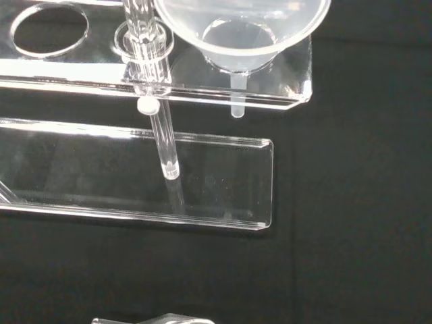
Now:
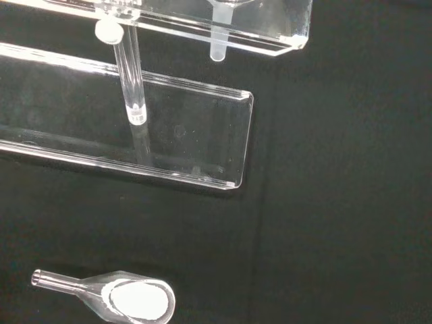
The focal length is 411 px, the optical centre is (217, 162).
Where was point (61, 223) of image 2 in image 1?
[112, 275]
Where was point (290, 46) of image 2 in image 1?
[298, 100]
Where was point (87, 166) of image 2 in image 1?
[130, 220]
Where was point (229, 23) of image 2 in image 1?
[245, 88]
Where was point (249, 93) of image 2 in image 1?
[269, 140]
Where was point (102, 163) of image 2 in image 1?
[143, 217]
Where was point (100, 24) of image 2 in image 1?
[140, 101]
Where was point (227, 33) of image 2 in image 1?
[244, 96]
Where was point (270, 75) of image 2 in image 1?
[286, 123]
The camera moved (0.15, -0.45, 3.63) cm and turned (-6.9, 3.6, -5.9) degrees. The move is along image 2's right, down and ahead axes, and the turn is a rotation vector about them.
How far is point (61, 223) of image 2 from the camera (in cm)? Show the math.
Same point in image 1: (112, 275)
Lens distortion: small
With the camera's turn undone = (112, 275) rotated by (6.9, -3.6, 5.9) degrees = (78, 212)
Parallax in x = 78 − 61 = 17 px
Pixels from centre = 78 − 217 = -139 px
Depth = (focal length × move right − pixels from centre × move ahead) ÷ parallax = (411 × 0.15 − (-139) × 3.63) ÷ 17 = (61.65 − (-504.57)) ÷ 17 = 566.22 ÷ 17 = 33.3 cm
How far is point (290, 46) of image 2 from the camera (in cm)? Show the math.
Same point in image 1: (298, 100)
Lens distortion: small
With the camera's turn undone = (298, 100) rotated by (6.9, -3.6, 5.9) degrees = (282, 57)
Parallax in y = 57 − 46 = 11 px
Pixels from centre = 57 − 162 = -105 px
Depth = (focal length × move down − pixels from centre × move ahead) ÷ parallax = (411 × (-0.45) − (-105) × 3.63) ÷ 11 = (-184.95 − (-381.15)) ÷ 11 = 196.2 ÷ 11 = 17.8 cm
